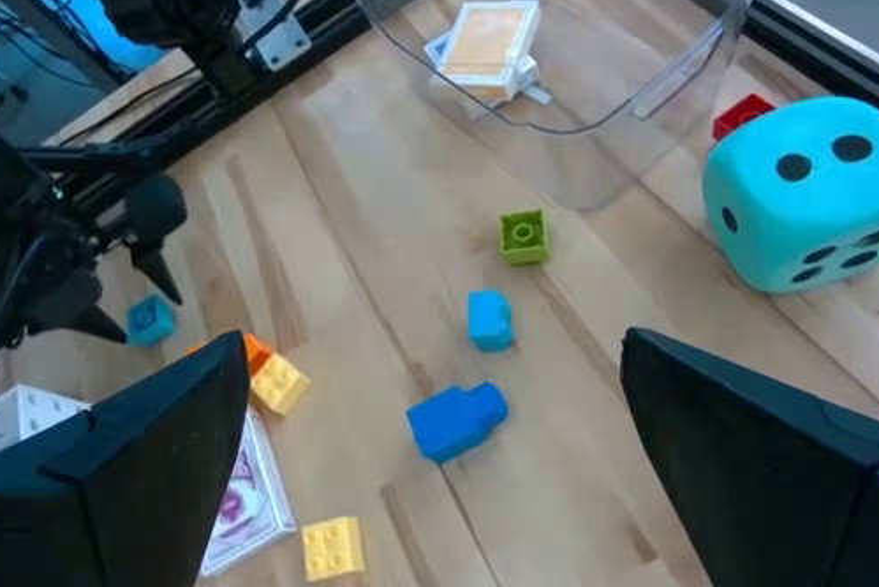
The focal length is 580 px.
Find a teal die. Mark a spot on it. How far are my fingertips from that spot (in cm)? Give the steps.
Where the fingertips would meet: pixel (450, 364), depth ≈ 10.9 cm
Teal die: pixel (814, 173), depth ≈ 28.9 cm
Ahead = object depth - fingertip depth = 28.9 - 10.9 = 18.0 cm
Right of the fingertips ≈ 20.4 cm
Down from the fingertips ≈ -6.6 cm
Straight-line distance = √(ahead² + right² + down²) = √(18.0² + 20.4² + (-6.6)²) = 28.0 cm
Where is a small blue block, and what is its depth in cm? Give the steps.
Position in the image: (148, 314)
Edge pixels: (129, 333), (169, 310)
Size in pixels = √((169 - 129)² + (333 - 310)²) = 46 px
Real size ≈ 4.1 cm
Depth = focal length · real size / size in pixels = 580 · 4.1 / 46 = 51.7 cm
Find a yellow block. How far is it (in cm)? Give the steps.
Position in the image: (333, 543)
Edge pixels: (304, 553), (362, 543)
Size in pixels = √((362 - 304)² + (553 - 543)²) = 59 px
Real size ≈ 3.6 cm
Depth = focal length · real size / size in pixels = 580 · 3.6 / 59 = 35.4 cm
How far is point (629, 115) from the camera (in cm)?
33.3
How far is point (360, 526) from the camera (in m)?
0.374
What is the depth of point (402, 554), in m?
0.357
